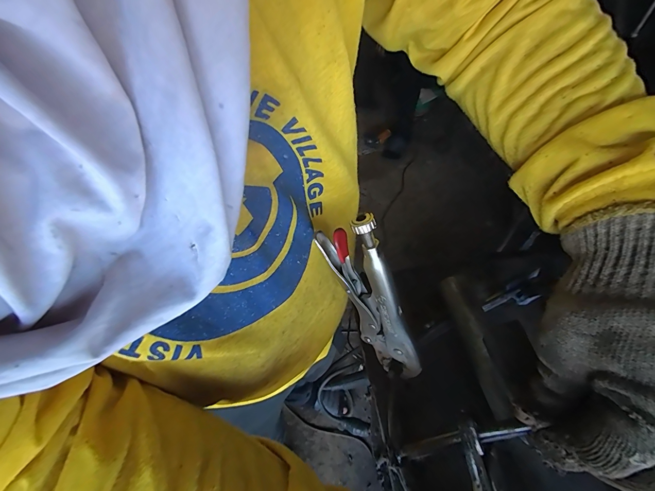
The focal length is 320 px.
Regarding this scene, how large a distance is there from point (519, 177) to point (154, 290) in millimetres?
231

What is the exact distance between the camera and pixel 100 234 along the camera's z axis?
140 millimetres

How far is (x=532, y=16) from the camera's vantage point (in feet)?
0.633

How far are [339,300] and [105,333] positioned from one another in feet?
0.608

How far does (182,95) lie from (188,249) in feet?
0.225

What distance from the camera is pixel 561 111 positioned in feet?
0.618

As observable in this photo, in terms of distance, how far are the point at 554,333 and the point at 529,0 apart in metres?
0.201

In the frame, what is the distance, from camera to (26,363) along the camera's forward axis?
117mm

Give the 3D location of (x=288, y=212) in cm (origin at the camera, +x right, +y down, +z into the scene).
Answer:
(-2.8, -2.4, 22.4)

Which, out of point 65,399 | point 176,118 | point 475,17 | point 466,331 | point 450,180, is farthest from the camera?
point 450,180

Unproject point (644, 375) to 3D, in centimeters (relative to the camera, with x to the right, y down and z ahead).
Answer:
(14.5, 6.0, 14.5)

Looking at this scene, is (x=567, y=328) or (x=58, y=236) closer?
(x=58, y=236)

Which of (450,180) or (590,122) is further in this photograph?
(450,180)

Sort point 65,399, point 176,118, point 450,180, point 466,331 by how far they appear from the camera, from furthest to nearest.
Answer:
1. point 450,180
2. point 466,331
3. point 65,399
4. point 176,118

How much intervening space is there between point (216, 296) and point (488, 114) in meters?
0.228

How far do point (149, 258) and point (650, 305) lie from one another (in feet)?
0.800

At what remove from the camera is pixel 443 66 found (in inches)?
9.65

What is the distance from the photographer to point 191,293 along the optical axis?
0.148 metres

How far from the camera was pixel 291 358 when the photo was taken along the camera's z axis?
0.269 meters

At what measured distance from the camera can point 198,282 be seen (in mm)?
148

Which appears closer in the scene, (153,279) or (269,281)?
(153,279)

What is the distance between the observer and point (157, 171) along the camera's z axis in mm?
147

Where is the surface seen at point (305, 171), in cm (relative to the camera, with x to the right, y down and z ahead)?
(-1.6, -5.3, 22.6)
